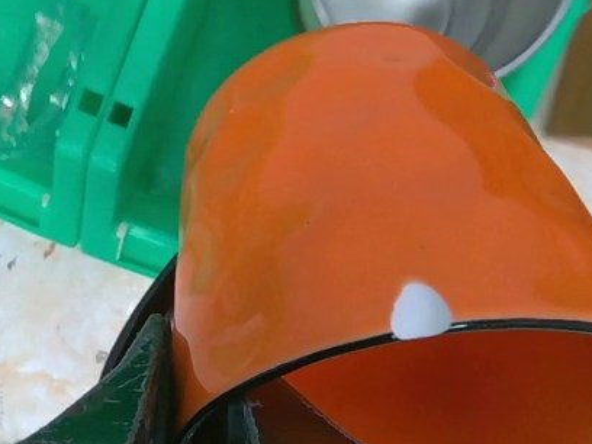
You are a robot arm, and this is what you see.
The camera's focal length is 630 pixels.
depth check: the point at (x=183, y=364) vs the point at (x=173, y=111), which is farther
Looks like the point at (x=173, y=111).
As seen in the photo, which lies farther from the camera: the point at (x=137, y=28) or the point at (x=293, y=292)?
The point at (x=137, y=28) is further away.
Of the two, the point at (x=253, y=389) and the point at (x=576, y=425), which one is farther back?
It's the point at (x=576, y=425).
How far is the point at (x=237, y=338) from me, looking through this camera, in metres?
0.095 m.
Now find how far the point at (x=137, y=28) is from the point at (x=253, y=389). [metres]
My estimate is 0.126 m.
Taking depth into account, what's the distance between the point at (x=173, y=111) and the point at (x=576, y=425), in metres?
0.183 m
